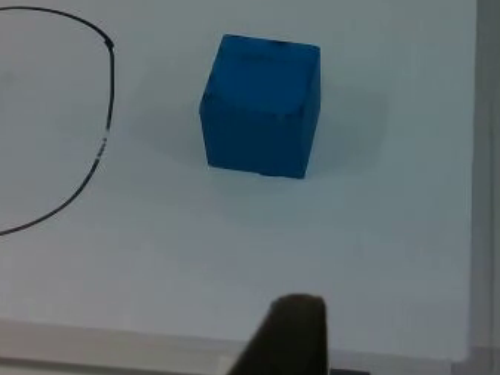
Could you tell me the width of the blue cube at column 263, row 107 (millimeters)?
The blue cube at column 263, row 107: about 59 millimeters.
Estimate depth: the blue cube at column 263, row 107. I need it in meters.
0.417 meters.
